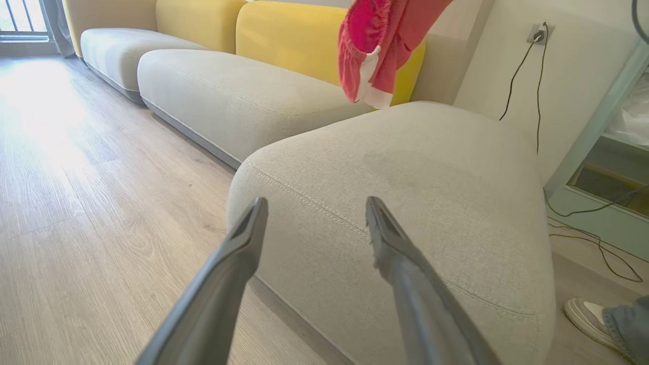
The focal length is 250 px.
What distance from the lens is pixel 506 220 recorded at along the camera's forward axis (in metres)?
0.372

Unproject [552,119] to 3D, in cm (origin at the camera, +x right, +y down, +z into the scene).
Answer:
(109.2, -25.8, 112.6)

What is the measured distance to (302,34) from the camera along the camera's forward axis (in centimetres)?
128.1

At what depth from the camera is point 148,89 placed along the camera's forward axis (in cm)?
125.9

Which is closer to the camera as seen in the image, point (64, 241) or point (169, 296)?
point (169, 296)

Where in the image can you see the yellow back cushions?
(284, 35)

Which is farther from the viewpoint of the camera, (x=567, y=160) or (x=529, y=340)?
(x=567, y=160)

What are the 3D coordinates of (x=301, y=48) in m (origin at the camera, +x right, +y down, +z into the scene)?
(-0.106, -0.667, 1.302)

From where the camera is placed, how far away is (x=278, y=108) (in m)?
0.764

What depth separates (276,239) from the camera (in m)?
0.424

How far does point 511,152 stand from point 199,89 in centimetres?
107.3

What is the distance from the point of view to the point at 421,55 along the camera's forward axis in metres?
1.192

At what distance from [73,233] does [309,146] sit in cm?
71.4

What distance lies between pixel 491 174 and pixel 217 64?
1.148m

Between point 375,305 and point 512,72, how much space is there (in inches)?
54.32

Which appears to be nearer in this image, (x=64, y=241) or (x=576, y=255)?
(x=64, y=241)

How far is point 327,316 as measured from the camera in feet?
1.301

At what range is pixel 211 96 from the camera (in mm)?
912
